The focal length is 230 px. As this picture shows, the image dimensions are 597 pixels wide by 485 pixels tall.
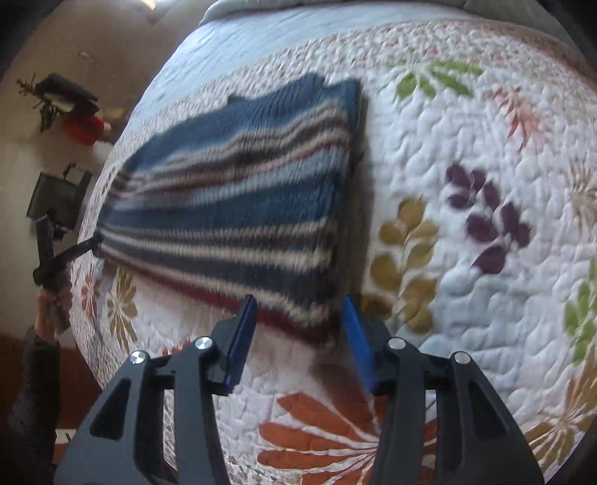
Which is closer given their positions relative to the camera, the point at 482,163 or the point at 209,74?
the point at 482,163

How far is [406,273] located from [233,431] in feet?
0.672

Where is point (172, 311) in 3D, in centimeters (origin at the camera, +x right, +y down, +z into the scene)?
(-14.0, 7.3, 21.2)

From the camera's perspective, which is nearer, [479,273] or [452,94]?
[479,273]

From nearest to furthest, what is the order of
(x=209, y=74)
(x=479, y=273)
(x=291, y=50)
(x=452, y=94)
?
1. (x=479, y=273)
2. (x=452, y=94)
3. (x=291, y=50)
4. (x=209, y=74)

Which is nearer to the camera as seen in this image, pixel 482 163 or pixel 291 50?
pixel 482 163

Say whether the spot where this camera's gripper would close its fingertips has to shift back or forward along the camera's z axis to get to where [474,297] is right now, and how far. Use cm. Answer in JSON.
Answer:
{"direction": "back", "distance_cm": 2.3}

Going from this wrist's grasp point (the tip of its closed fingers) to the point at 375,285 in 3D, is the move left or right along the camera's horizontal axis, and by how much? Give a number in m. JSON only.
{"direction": "right", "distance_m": 0.047}

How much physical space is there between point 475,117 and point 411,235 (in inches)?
5.01

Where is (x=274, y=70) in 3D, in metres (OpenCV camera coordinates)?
(-0.044, -0.292, 0.301)

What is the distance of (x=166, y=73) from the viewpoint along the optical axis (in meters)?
0.677

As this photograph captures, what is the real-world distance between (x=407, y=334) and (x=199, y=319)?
0.176 meters

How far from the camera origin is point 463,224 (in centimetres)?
12.0

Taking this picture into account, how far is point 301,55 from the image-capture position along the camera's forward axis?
0.941ft

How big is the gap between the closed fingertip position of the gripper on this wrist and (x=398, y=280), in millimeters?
62

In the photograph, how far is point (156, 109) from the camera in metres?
0.534

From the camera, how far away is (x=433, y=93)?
15.5cm

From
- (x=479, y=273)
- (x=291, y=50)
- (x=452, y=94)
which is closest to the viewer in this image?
(x=479, y=273)

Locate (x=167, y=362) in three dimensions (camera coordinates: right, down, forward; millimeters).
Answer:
(-51, 45, 67)

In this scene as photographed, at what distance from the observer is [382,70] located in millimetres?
200

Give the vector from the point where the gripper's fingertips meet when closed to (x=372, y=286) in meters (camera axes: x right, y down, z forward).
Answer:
(0.045, -0.009, 0.011)

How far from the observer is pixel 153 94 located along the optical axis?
0.640 m

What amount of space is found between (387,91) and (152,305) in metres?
0.365

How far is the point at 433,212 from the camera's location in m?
0.133

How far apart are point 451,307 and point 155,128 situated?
69.5 cm

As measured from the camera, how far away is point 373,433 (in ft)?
0.371

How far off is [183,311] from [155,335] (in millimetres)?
66
